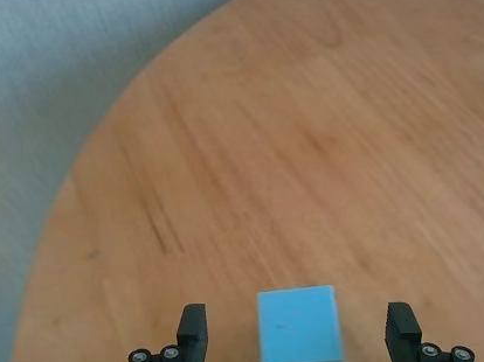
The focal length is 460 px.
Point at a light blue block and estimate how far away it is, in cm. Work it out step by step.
Location: (298, 319)
Opposite edges: (259, 340), (340, 331)
Apparent size = sqrt((340 - 259)**2 + (340 - 331)**2) = 81 px
Physical size ~ 3.0 cm
Distance from the camera = focal length * physical size / apparent size = 460 * 3.0 / 81 = 17.0 cm
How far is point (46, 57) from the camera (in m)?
0.42
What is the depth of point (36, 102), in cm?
45.5
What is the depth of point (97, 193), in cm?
26.5
